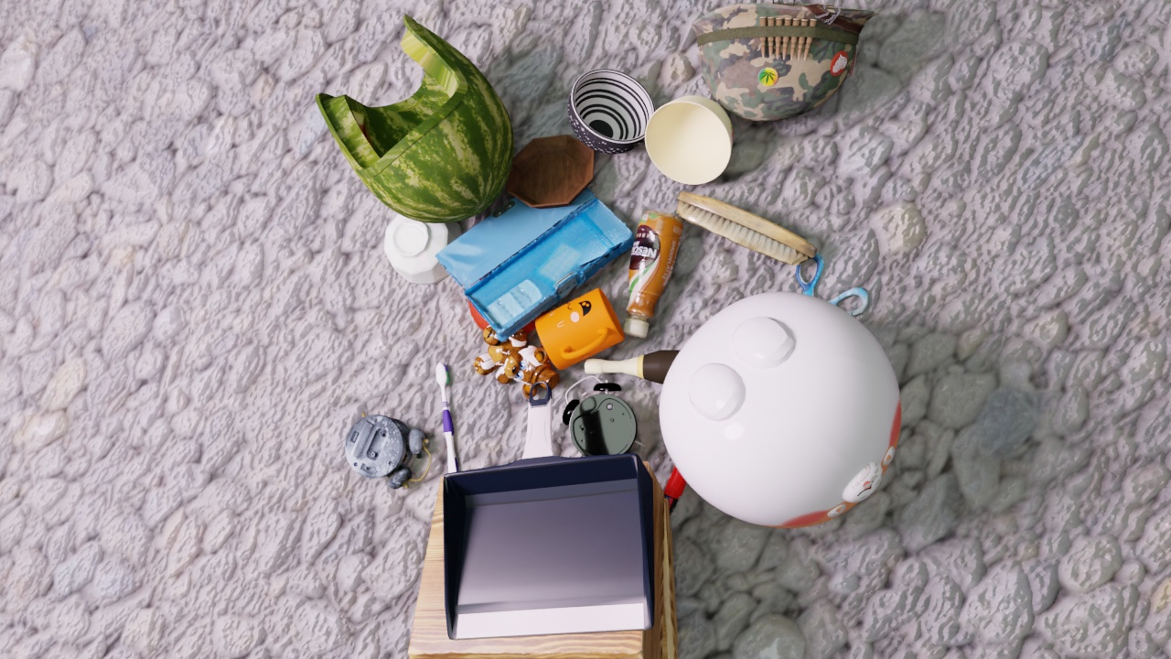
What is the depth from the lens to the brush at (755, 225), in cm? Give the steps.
Edge pixels: (677, 197), (814, 256)
Physical size parallel to the image plane: about 19.6 cm
Apparent size = sqrt((814 - 677)^2 + (256 - 197)^2) = 149 px
Focal length: about 840 px
Depth = focal length * physical size / apparent size = 840 * 19.6 / 149 = 110.5 cm
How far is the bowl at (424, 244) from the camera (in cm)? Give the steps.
Edge pixels: (384, 233), (461, 232)
Physical size parallel to the image plane: about 11.0 cm
Apparent size = sqrt((461 - 384)^2 + (233 - 232)^2) = 77 px
Depth = focal length * physical size / apparent size = 840 * 11.0 / 77 = 120.0 cm
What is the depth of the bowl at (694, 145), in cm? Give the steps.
Edge pixels: (688, 95), (688, 184)
Physical size parallel to the image plane: about 11.9 cm
Apparent size = 184 - 95 = 89 px
Depth = focal length * physical size / apparent size = 840 * 11.9 / 89 = 112.3 cm
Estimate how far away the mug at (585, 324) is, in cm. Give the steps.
Edge pixels: (543, 347), (614, 311)
Physical size parallel to the image plane: about 10.5 cm
Apparent size = sqrt((614 - 543)^2 + (347 - 311)^2) = 80 px
Depth = focal length * physical size / apparent size = 840 * 10.5 / 80 = 110.2 cm
